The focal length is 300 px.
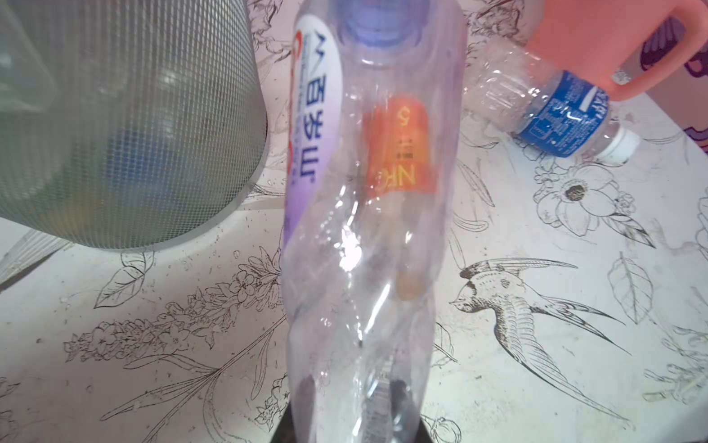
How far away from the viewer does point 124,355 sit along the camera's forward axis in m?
0.224

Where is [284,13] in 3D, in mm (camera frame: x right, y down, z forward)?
(-84, -235, 369)

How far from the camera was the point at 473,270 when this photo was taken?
0.882 feet

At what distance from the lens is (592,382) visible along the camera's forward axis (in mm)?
242

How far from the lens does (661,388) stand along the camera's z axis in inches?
9.59

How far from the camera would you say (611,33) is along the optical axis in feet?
0.932

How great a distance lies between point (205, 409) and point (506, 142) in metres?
0.355

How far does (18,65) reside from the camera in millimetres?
100

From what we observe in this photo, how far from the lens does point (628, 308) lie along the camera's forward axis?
266mm

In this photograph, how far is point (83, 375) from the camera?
0.715ft

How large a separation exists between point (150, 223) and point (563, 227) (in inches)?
13.95

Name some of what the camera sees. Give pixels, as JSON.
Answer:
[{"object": "crumpled clear white-capped bottle", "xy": [370, 223]}]

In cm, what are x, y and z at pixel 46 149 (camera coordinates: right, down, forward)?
(-13.6, -3.0, 13.3)

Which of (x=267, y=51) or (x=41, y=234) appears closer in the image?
(x=41, y=234)

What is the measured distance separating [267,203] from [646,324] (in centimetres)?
34.8

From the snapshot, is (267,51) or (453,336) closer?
(453,336)

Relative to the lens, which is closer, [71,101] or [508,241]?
[71,101]

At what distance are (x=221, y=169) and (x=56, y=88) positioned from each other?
0.119m
